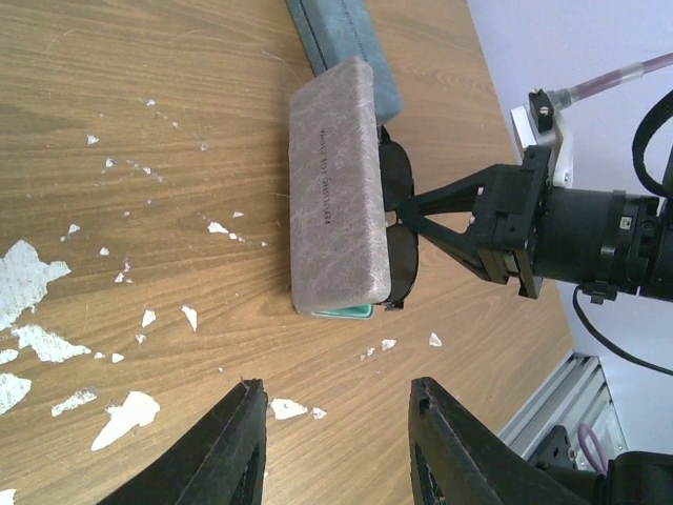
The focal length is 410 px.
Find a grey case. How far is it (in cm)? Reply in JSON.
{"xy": [338, 218], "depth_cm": 24.7}
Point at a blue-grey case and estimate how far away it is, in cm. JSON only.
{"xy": [334, 28], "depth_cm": 33.5}
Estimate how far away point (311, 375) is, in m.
0.287
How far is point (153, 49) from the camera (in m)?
0.260
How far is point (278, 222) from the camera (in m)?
0.297
